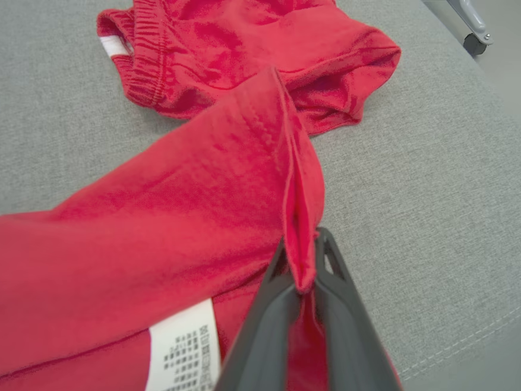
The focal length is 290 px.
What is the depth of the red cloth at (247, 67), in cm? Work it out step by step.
Actual size: about 19.6 cm
Endpoints: (116, 67), (395, 67)
Size in pixels = 395 - 116 = 279 px
Distance from the camera = focal length * actual size / size in pixels = 290 * 19.6 / 279 = 20.4 cm
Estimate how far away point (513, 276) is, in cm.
19.5
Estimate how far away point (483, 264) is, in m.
0.20
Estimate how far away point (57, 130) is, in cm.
19.4
